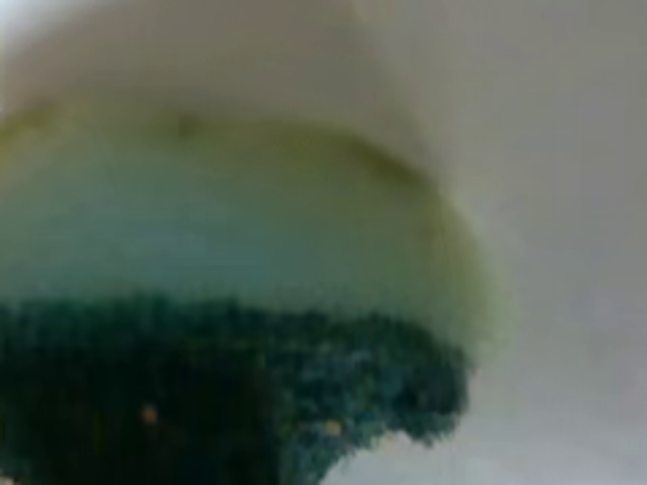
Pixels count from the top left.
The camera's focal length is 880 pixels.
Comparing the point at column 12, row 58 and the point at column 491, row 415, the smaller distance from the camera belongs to the point at column 12, row 58.
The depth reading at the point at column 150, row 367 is 0.072 m.
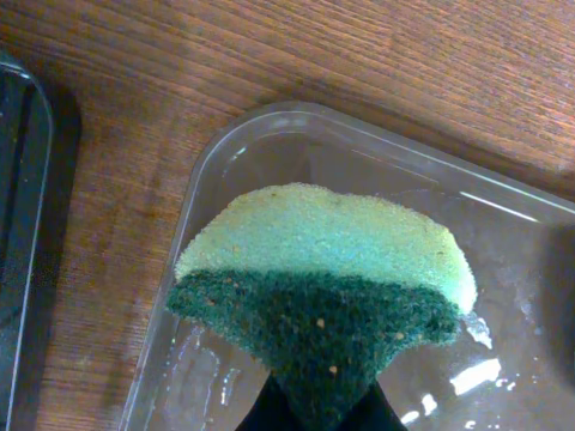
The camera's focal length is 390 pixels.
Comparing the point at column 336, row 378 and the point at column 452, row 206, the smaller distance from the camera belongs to the point at column 336, row 378.
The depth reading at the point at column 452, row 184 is 0.201 m.
